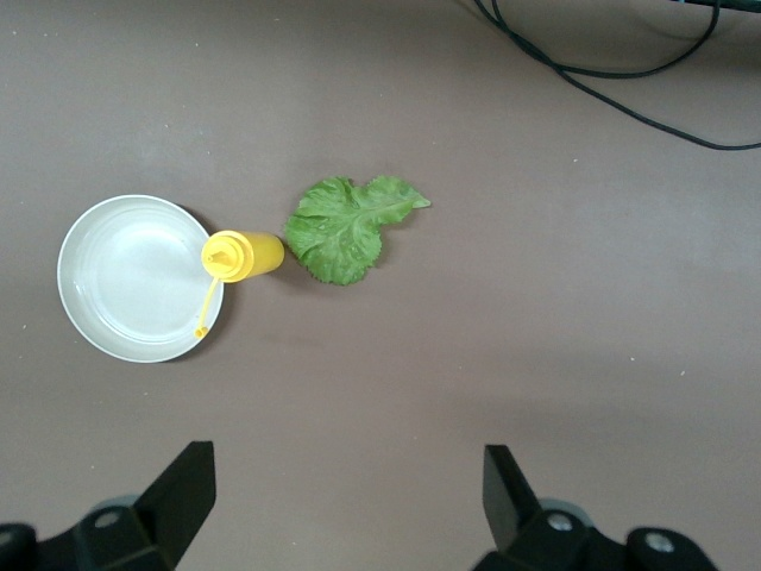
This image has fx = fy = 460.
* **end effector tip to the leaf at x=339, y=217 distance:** 39.9 centimetres
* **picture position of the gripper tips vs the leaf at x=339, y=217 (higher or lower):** lower
